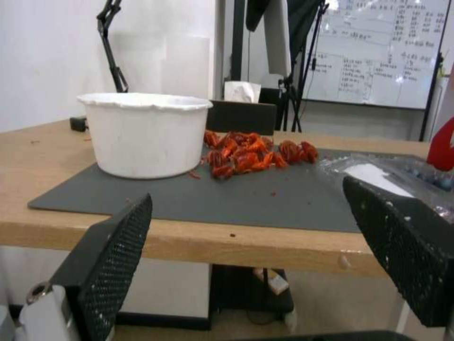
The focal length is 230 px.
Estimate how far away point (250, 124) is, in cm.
76.4
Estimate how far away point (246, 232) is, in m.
0.26
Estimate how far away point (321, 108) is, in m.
2.81
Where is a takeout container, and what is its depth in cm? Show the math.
Pixel: (147, 135)
Opposite edges: (91, 135), (203, 135)
Apparent span = 203 - 91 = 112 px
Physical span ≈ 18.0 cm
Depth = focal length * physical span / apparent span = 230 * 18.0 / 112 = 37.0 cm
